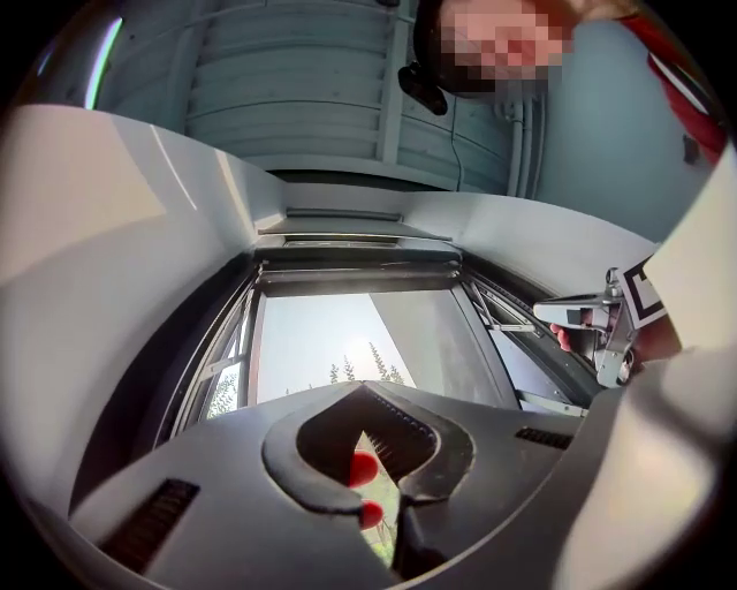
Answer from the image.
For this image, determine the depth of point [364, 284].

523mm.

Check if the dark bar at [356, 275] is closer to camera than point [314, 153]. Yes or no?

Yes.

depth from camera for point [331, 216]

1013mm.

